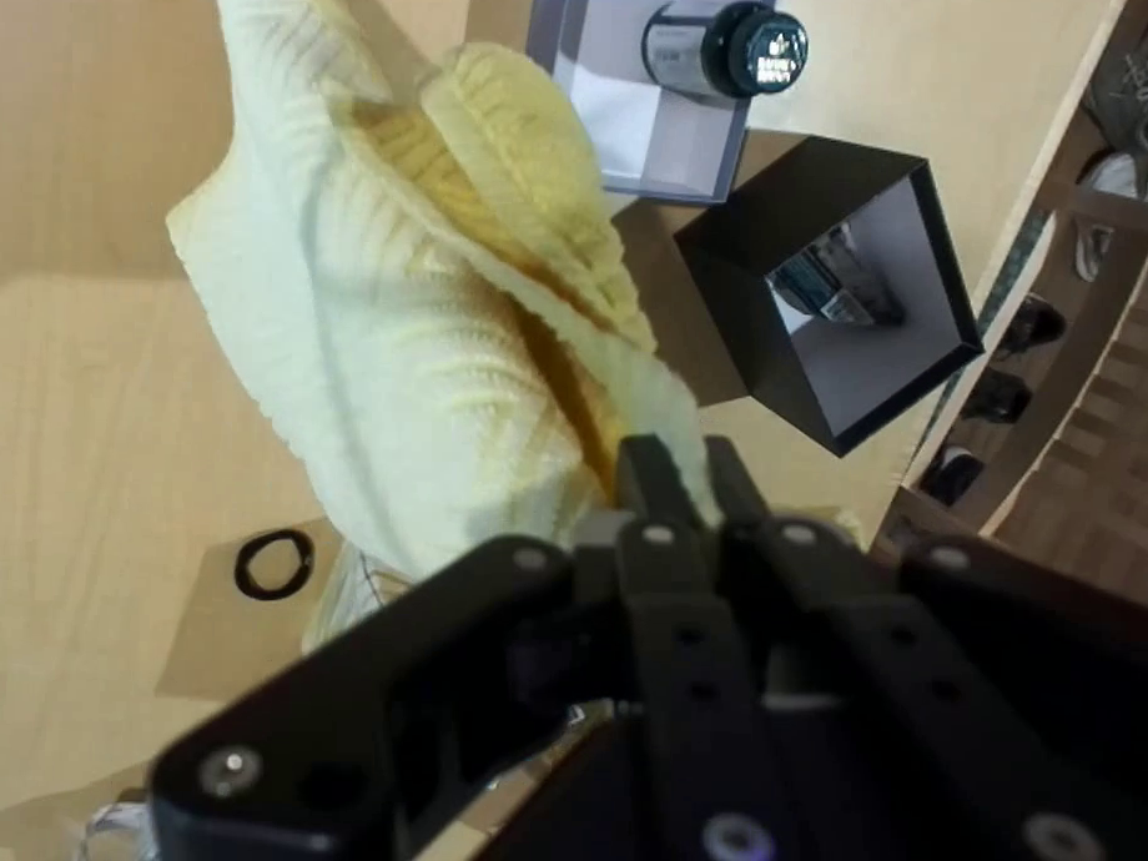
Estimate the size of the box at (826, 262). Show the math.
True size ≈ 18.4 cm
Endpoints: (761, 172), (922, 395)
Size in pixels = √((922 - 761)² + (395 - 172)²) = 275 px
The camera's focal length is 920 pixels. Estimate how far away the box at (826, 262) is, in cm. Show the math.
Distance = focal length · true size / size in pixels = 920 · 18.4 / 275 = 61.6 cm
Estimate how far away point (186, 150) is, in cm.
49.2
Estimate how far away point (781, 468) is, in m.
0.724
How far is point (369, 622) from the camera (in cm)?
10.8
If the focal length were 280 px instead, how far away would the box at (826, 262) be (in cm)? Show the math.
Distance = focal length · true size / size in pixels = 280 · 18.4 / 275 = 18.7 cm
